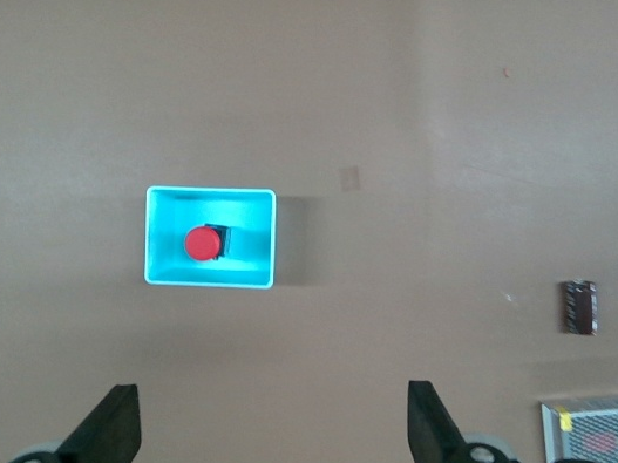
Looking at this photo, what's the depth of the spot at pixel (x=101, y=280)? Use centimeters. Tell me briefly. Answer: Somewhere near 57.5 cm.
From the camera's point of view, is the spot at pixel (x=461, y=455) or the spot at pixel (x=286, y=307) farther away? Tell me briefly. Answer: I think the spot at pixel (x=286, y=307).
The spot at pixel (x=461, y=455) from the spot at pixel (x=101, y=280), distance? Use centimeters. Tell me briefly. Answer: roughly 55.4 cm
